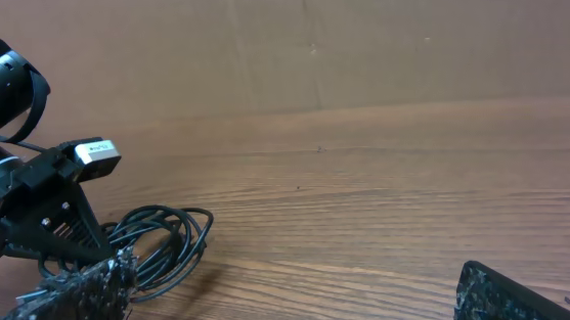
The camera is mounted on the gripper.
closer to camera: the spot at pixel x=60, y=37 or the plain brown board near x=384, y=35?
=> The plain brown board near x=384, y=35 is closer.
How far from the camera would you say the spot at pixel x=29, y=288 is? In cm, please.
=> It's about 37.9 centimetres away.
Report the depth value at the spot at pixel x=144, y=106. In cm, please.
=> Roughly 78.2 centimetres.
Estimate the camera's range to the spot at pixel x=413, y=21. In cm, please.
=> About 51.8 centimetres.
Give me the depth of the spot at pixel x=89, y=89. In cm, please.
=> I'd say 80.7 centimetres.
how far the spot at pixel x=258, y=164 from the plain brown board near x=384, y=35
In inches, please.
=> It's about 11.8 inches.
